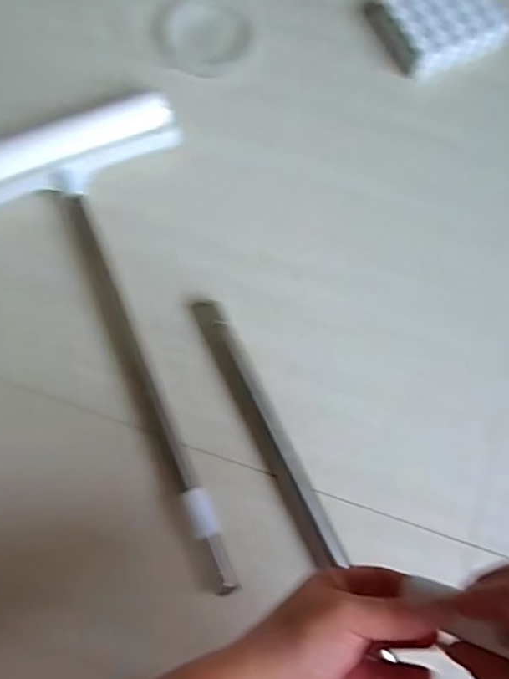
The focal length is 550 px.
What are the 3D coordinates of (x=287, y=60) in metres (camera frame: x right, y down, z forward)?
(0.040, -0.341, 0.691)

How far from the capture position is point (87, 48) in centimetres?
66.0

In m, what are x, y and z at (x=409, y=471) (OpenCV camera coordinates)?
(0.146, 0.124, 0.517)

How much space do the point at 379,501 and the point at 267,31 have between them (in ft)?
1.821

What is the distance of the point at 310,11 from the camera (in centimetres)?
68.0

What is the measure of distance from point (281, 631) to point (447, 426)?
312 mm

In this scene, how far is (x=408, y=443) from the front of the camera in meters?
0.523

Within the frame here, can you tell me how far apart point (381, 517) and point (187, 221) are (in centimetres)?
37.6

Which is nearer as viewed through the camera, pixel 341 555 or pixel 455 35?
pixel 341 555

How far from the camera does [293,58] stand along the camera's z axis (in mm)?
692

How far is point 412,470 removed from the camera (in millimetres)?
517

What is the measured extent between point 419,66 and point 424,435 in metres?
0.421

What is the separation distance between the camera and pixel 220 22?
66.4cm

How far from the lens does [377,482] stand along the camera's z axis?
1.703ft

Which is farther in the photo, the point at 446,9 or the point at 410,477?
the point at 446,9

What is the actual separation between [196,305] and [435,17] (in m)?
0.440

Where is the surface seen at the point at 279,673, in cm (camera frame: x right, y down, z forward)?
(1.2, 16.1, 25.8)

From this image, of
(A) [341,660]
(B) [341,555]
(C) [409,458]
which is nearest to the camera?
(A) [341,660]

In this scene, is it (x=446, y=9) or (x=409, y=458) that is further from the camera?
(x=446, y=9)

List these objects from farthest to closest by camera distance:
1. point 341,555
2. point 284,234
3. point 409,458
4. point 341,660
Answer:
1. point 284,234
2. point 409,458
3. point 341,555
4. point 341,660

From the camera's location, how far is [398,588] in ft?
0.993

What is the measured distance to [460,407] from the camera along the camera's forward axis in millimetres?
521

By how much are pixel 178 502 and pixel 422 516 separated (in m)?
0.225
